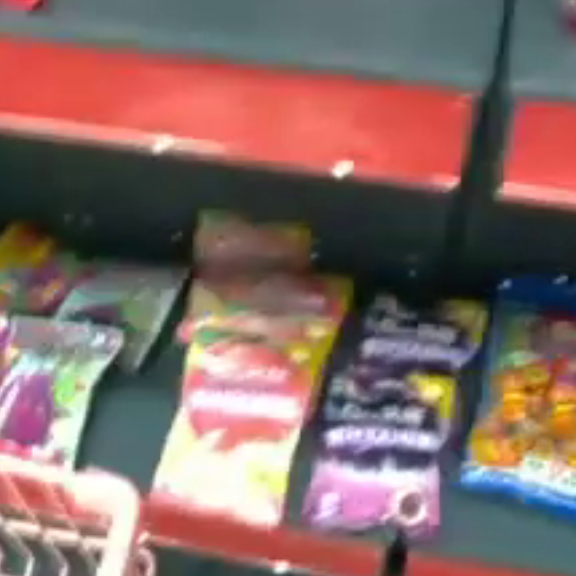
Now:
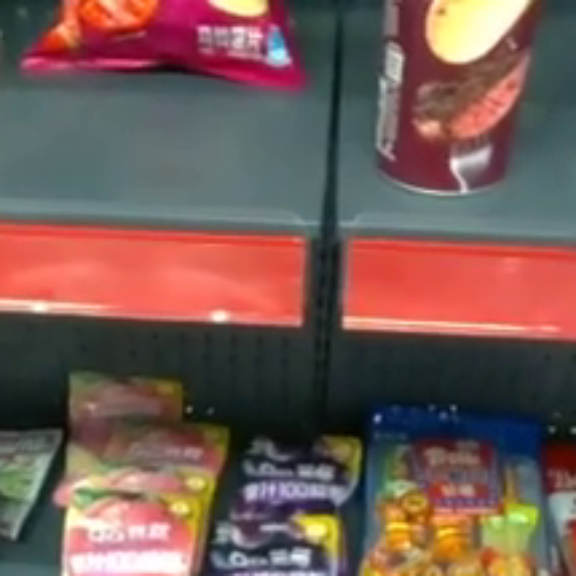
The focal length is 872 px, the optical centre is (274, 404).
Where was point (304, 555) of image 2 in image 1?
[416, 415]
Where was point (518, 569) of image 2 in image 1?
out of view
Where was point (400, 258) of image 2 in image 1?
[569, 126]
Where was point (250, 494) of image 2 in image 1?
[369, 348]
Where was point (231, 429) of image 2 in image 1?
[355, 282]
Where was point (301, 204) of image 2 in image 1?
[470, 58]
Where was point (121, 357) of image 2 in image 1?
[257, 198]
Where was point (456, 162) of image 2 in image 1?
out of view
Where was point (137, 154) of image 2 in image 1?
out of view
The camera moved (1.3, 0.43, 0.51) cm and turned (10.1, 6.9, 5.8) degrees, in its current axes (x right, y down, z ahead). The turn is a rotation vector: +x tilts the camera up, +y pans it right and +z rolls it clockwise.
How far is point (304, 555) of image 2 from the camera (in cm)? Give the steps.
In image 1: (416, 415)
Lens distortion: small
Without the rotation = (416, 415) rotated by (-10.1, -6.9, -5.8) degrees = (319, 560)
Parallax in x = 319 − 304 = 15 px
Pixels from centre = 319 − 274 = 45 px
Depth = (focal length × move right − pixels from centre × move ahead) / parallax = (872 × 1.3 − 45 × 0.51) / 15 = (1133.6 − 22.95) / 15 = 1110.65 / 15 = 74.0 cm
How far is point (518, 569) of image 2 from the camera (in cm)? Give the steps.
In image 1: out of view, so can't triangulate
Depth ≈ 70.4 cm
